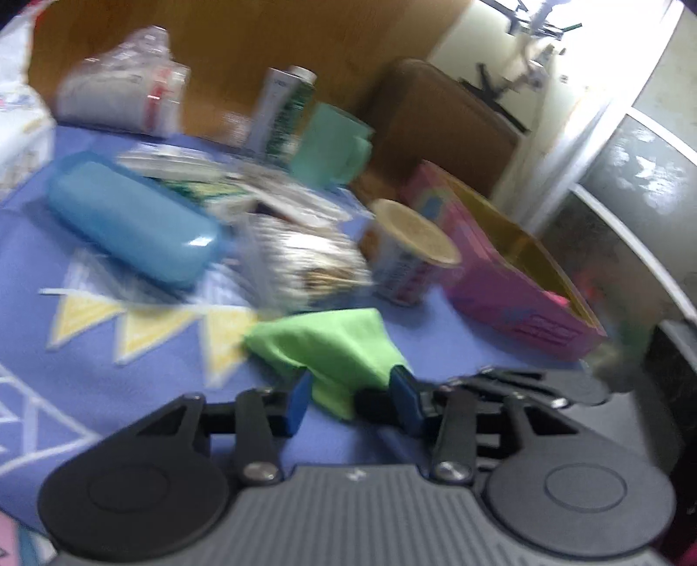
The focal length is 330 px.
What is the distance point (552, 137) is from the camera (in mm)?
605

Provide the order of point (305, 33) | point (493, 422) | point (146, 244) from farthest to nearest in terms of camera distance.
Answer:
point (305, 33) → point (146, 244) → point (493, 422)

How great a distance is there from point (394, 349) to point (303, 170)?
0.298 m

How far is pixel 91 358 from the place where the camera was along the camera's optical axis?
0.104m

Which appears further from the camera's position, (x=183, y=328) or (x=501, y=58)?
(x=501, y=58)

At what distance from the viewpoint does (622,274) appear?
1.706 feet

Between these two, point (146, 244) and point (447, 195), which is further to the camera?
point (447, 195)

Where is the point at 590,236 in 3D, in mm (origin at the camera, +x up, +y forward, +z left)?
(131, 589, -532)

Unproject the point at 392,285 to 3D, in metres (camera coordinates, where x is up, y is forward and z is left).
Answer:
(0.006, 0.249, -0.027)

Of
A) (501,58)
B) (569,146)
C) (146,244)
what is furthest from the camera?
(569,146)

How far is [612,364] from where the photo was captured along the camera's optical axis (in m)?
0.521

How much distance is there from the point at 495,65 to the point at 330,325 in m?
0.573

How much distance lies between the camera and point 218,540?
0.125 ft

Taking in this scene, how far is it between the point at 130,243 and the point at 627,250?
2.613 ft

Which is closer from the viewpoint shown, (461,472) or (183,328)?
(461,472)

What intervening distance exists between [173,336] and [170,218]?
2.50 inches

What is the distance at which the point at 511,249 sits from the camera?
0.628 m

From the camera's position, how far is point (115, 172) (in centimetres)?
14.6

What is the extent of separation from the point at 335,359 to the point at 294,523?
0.106 metres

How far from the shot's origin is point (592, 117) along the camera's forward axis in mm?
531

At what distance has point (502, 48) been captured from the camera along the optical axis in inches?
15.97

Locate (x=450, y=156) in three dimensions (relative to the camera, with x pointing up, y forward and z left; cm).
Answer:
(24.8, 52.4, -16.7)

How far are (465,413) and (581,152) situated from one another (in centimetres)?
81.8
